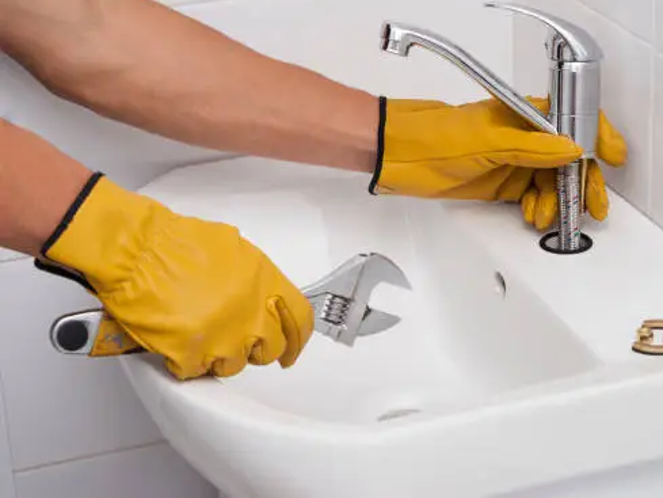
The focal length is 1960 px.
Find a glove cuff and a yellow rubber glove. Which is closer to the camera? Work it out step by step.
Glove cuff: at (380, 145), depth ≈ 166.9 cm
Yellow rubber glove: at (179, 282), depth ≈ 142.6 cm
Compare the depths: 142.6 < 166.9
Answer: yellow rubber glove
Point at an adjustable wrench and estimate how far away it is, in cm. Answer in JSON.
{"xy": [322, 296], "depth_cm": 170.3}
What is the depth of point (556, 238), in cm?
163.7
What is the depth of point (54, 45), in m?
1.671
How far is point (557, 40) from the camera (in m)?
1.557
